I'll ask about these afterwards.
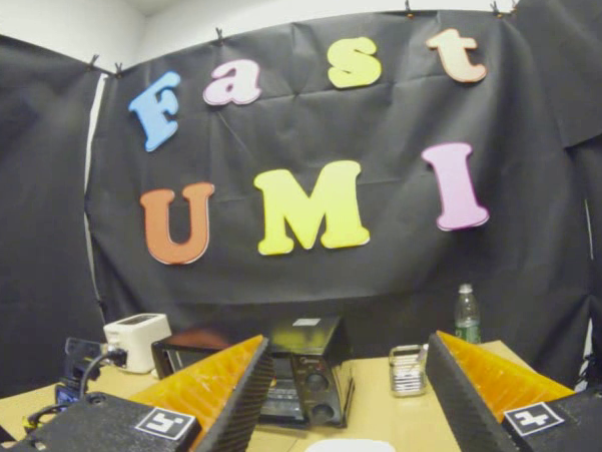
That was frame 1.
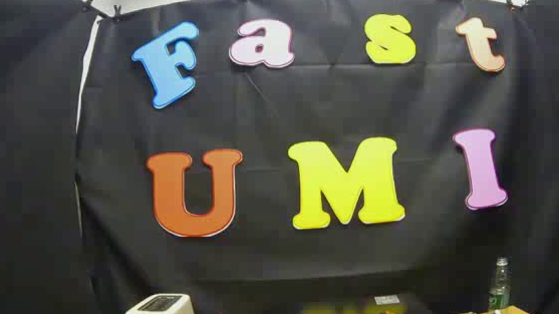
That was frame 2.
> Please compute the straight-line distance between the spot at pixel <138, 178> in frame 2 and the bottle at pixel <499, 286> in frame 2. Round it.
111 cm.
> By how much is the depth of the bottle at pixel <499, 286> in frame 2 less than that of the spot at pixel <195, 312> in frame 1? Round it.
48 cm.
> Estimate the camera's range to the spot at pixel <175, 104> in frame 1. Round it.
122 cm.
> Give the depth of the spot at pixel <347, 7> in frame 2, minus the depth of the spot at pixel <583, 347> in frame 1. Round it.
37 cm.
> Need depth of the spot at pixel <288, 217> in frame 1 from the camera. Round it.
106 cm.
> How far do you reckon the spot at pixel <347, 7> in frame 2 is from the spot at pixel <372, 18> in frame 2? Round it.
10 cm.
